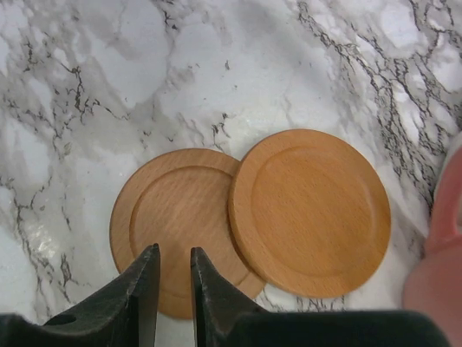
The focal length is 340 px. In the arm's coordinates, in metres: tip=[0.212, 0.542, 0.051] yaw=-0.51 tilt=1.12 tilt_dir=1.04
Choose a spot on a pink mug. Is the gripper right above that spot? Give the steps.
Pink mug: pixel (433, 284)
Spot straight below the gripper: (174, 261)
Error right in the image ≈ 0.121 m
Error up in the image ≈ -0.014 m
Image right, in the arm's axes = (cos(yaw), sin(yaw)) = (cos(-0.51), sin(-0.51)) = (0.873, -0.488)
Image up, in the arm's axes = (-sin(yaw), cos(yaw)) = (0.488, 0.873)
Move = error right × image right + error up × image up = 0.121 × (0.873, -0.488) + (-0.014) × (0.488, 0.873) = (0.099, -0.071) m
Goal = tip + move = (0.212, 0.542) + (0.099, -0.071) = (0.311, 0.471) m
Length of the move = √(0.099² + (-0.071)²) = 0.122 m
Lined up (within 0.02 m)? 0.122 ≥ 0.02, so no
